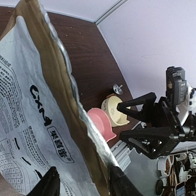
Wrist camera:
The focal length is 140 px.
1. From the wrist cam's point of view, where is the bag near (18, 106) relative to the gripper's aim, horizontally and vertically, in centimetres? Round it.
Left: 8cm; up: 2cm
2. Suppose you drive the end effector forward by 5cm. Would you still come up short of the bag near (18, 106)?
Yes
